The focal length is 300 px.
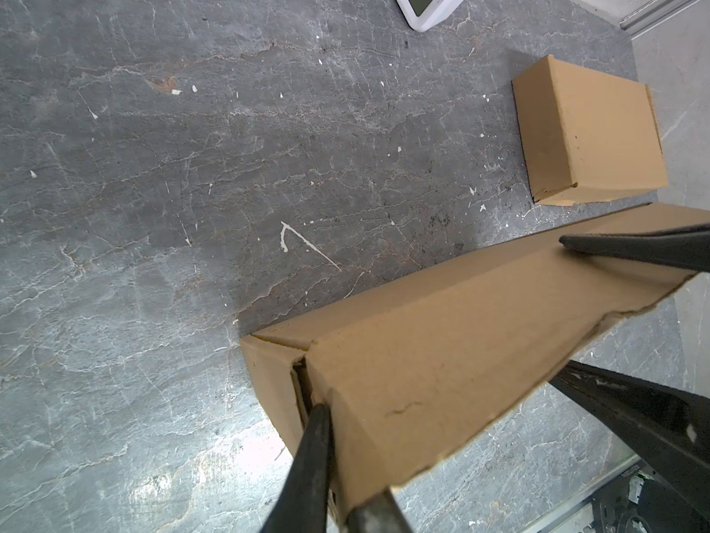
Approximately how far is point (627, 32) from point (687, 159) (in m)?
0.273

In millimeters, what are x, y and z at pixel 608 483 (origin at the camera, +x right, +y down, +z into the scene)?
(347, 279, 451)

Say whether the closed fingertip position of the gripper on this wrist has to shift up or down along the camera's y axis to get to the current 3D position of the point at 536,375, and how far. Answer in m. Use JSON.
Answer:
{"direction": "up", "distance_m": 0.017}

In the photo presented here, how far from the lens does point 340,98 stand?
11.54 inches

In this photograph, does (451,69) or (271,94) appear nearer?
(271,94)

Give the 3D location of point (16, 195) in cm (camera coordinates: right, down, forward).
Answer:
(-21.8, -4.2, 17.5)

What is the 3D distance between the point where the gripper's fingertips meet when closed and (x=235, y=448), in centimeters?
17.9

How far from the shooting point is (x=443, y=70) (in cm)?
36.6

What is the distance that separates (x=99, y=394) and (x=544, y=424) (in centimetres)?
47.3

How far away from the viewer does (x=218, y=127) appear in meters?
0.237

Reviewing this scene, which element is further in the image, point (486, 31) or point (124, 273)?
point (486, 31)

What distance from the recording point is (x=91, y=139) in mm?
195

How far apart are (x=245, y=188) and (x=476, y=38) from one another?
1.230 feet

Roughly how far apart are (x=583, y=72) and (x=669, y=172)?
0.410 meters

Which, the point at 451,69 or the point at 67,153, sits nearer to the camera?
the point at 67,153

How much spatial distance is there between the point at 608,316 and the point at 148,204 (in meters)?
0.268

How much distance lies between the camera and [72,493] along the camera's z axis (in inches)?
7.18

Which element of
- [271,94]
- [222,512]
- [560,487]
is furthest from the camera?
[560,487]

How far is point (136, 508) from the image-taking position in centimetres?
19.8

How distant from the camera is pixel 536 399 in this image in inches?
15.76

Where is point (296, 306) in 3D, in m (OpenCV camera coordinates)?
(-0.052, 0.032, 0.259)

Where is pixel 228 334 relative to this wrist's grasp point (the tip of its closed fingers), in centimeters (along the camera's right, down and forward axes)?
(-9.3, 0.3, 13.6)

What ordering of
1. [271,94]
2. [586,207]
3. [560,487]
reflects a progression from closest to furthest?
[271,94], [560,487], [586,207]

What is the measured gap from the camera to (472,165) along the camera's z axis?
0.377m

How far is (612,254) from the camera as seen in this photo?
5.33 inches

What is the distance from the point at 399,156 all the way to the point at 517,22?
325mm

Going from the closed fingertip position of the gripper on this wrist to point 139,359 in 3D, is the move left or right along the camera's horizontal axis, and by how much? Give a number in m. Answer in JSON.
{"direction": "left", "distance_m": 0.145}
